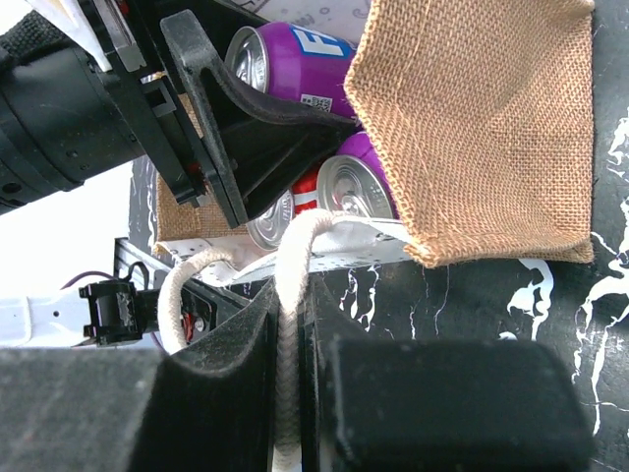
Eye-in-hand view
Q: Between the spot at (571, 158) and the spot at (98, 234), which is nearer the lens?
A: The spot at (571, 158)
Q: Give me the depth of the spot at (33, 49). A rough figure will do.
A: 0.14 metres
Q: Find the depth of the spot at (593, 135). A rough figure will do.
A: 0.21 metres
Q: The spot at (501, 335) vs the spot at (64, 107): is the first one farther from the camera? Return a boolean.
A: True
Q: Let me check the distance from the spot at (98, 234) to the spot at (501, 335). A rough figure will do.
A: 0.75 metres
